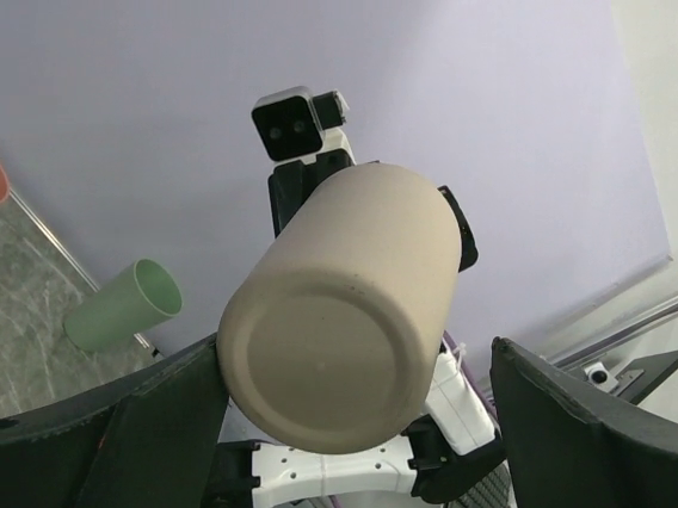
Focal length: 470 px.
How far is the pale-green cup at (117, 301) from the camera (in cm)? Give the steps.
Actual span ≈ 7.2 cm
Edges: (108, 283), (134, 334)
Apparent span = √((134 - 108)² + (334 - 283)²) = 57 px
Depth = focal length · actual span / apparent span = 470 · 7.2 / 57 = 59.4 cm
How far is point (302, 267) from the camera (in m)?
0.118
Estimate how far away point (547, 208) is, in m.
0.806
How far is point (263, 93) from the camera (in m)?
0.662
